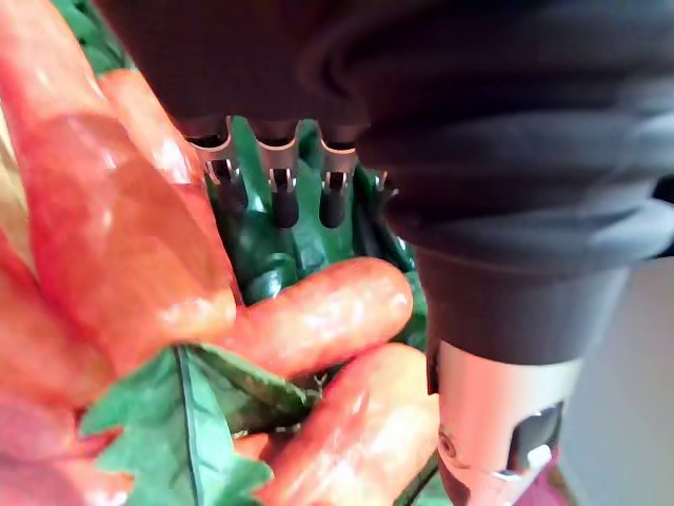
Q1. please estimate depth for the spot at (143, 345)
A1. 10.3 cm

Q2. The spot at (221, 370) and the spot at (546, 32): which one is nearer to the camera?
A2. the spot at (546, 32)

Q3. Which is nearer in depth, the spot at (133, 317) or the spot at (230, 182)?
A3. the spot at (133, 317)

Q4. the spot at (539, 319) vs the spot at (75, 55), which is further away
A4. the spot at (75, 55)

